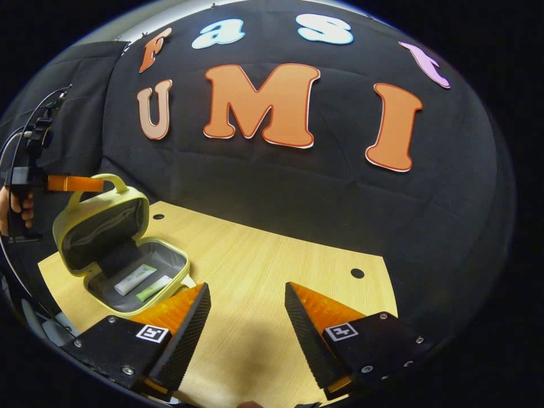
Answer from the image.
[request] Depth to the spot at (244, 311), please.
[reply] 36.1 cm
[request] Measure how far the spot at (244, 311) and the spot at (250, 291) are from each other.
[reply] 7.4 cm
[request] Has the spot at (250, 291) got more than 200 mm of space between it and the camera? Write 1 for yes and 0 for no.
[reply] 1
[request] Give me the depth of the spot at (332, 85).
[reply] 38.8 cm
